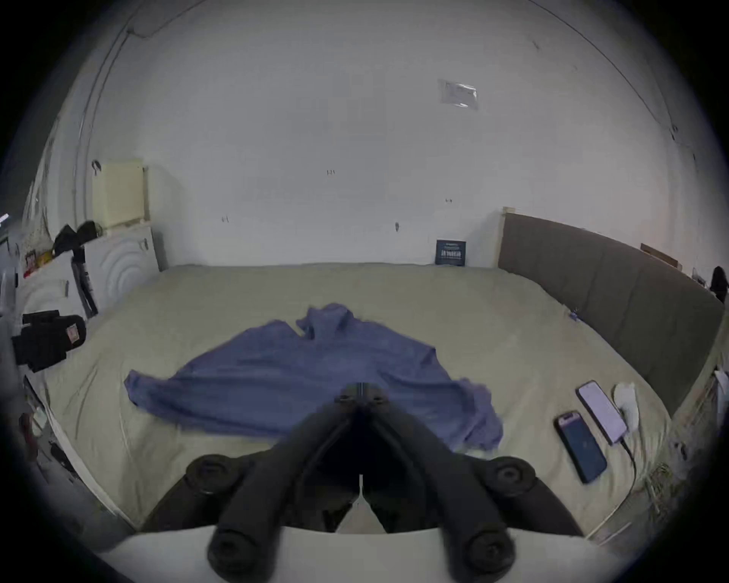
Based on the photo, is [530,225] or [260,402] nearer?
[260,402]

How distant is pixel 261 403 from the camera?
0.301 m

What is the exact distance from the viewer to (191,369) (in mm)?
339

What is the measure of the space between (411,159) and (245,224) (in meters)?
0.955

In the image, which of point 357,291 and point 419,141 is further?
point 419,141

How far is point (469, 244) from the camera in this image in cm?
109.8

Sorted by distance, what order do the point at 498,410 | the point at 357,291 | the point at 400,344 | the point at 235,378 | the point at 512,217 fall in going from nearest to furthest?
1. the point at 498,410
2. the point at 235,378
3. the point at 400,344
4. the point at 357,291
5. the point at 512,217

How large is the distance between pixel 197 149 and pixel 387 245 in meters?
1.322

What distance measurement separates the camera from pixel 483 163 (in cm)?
90.9

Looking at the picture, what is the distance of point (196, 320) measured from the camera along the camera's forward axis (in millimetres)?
507

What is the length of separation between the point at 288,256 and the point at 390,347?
0.895m

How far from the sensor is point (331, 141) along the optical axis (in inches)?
35.35

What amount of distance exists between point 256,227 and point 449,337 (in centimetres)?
109.8

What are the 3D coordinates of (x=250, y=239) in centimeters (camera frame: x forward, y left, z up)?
(109.3, 64.8, 29.7)

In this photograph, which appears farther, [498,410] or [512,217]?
[512,217]

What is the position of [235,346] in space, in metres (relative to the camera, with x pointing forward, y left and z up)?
(0.427, 0.294, -0.124)

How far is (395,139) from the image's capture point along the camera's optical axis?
35.14 inches

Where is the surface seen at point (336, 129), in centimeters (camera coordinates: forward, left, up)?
(87.2, 13.8, 81.1)

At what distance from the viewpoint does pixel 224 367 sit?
0.362m

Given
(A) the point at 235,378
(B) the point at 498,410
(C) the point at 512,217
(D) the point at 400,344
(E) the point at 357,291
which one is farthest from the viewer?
(C) the point at 512,217

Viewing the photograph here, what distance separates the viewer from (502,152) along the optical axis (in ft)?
2.851

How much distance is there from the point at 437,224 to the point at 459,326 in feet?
2.357

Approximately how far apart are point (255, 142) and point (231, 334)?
1.031 metres
